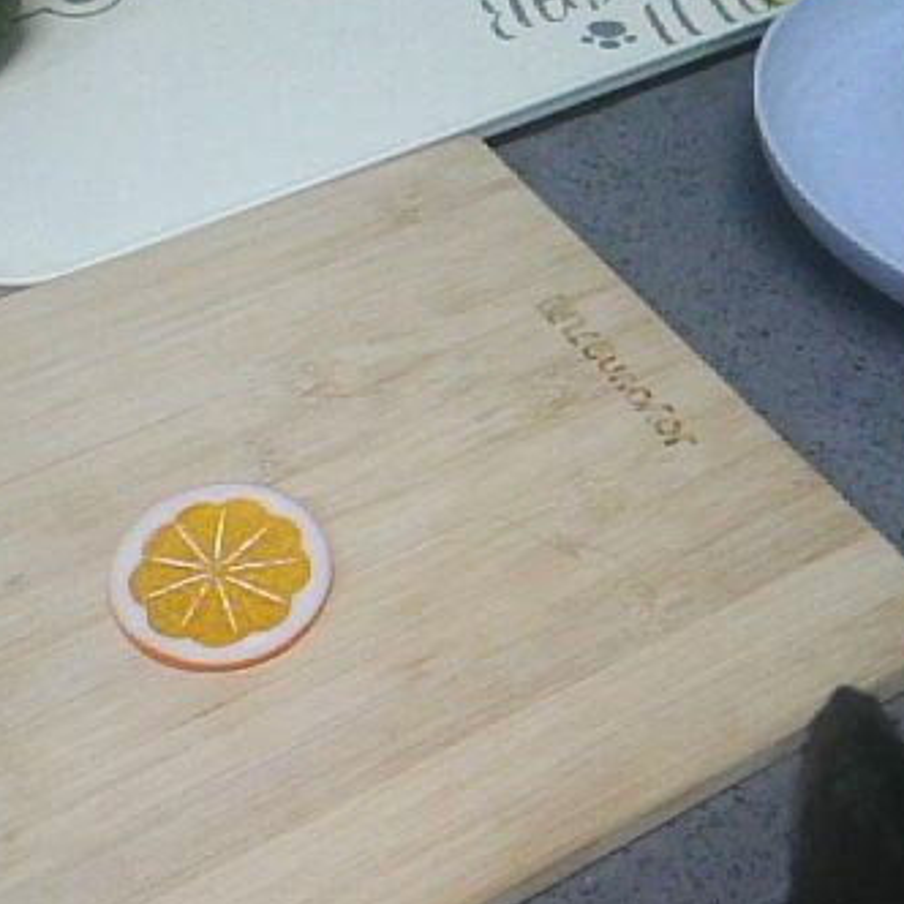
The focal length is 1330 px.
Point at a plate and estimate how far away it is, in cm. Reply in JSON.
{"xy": [872, 72], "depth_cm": 48.2}
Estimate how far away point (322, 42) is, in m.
0.521
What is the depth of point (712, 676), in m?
0.328
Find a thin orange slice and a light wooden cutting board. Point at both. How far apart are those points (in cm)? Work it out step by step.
Thin orange slice: pixel (219, 586), depth: about 34.3 cm
Light wooden cutting board: pixel (605, 594), depth: about 34.4 cm
Gap across the image: about 10.0 cm
Depth gap = 34.4 - 34.3 = 0.1 cm
Straight-line distance = sqrt(gap across the image^2 + depth gap^2) = sqrt(10.0^2 + 0.1^2) = 10.0 cm
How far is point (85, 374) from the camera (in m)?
0.395
